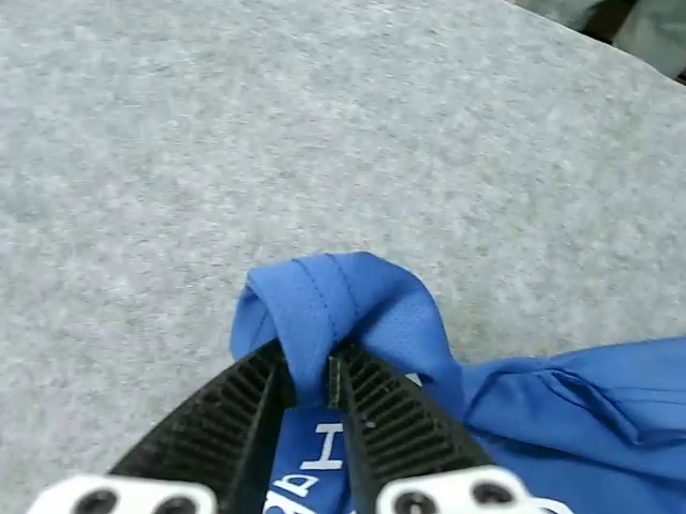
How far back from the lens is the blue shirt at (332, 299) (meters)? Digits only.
0.125
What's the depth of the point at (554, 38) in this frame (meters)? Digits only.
0.263
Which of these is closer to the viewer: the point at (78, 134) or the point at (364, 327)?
point at (364, 327)
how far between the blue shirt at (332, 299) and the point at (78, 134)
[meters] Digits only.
0.176
